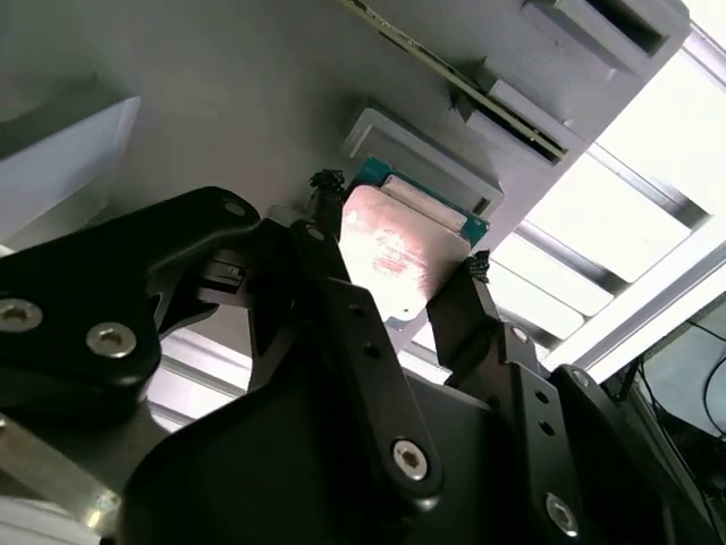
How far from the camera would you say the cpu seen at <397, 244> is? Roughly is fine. 140 mm
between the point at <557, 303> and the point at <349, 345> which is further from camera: the point at <557, 303>
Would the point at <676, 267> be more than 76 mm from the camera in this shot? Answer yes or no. yes
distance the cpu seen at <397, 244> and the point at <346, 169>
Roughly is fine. 42 mm
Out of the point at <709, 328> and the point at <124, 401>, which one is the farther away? the point at <709, 328>
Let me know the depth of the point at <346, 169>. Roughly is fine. 165 mm
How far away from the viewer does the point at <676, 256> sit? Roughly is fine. 187 mm
